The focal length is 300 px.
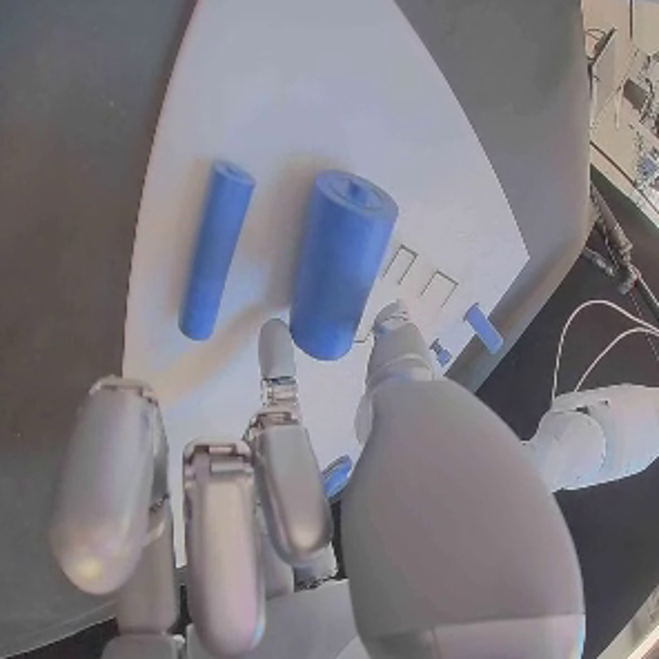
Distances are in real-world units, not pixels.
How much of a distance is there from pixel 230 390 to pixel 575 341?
784mm

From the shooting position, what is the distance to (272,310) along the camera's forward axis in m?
0.144

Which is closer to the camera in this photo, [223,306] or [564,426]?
[223,306]

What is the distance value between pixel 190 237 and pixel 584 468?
19.41 inches

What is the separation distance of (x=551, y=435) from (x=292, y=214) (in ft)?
1.409

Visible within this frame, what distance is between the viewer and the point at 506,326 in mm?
490

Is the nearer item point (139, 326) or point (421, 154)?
point (139, 326)

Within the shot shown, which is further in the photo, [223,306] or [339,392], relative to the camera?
[339,392]

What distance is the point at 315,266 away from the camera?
0.365 feet

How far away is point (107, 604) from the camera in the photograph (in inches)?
8.71

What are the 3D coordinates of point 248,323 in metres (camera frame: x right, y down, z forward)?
(-0.038, -0.003, 0.139)

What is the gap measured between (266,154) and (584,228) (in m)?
0.644

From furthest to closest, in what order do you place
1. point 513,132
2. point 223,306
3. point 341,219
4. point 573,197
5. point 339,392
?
point 573,197 > point 339,392 > point 513,132 > point 223,306 > point 341,219

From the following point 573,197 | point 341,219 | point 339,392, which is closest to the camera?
point 341,219

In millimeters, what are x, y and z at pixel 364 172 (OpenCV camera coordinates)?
(15, -56, 129)

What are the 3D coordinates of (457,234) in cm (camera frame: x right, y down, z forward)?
(9.0, -5.7, 20.4)

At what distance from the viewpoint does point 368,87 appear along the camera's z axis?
106 millimetres

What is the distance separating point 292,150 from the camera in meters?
0.105

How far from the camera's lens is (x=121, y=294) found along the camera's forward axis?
9.8 cm

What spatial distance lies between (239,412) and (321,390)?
0.066 meters

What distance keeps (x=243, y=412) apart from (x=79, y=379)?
0.099 m

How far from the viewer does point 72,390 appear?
100 mm

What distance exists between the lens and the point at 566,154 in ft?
0.772
